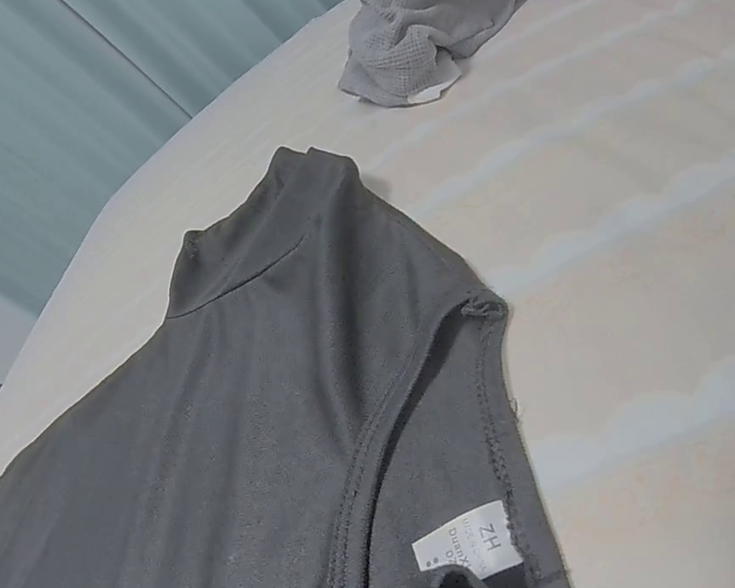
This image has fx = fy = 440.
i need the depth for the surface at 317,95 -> The surface at 317,95 sits about 50.6 cm away.
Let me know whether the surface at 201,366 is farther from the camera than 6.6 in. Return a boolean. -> true
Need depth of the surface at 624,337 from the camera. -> I'd say 13.0 cm.
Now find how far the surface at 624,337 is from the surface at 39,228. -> Just about 243.6 cm.
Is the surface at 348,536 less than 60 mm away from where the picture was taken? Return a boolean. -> false
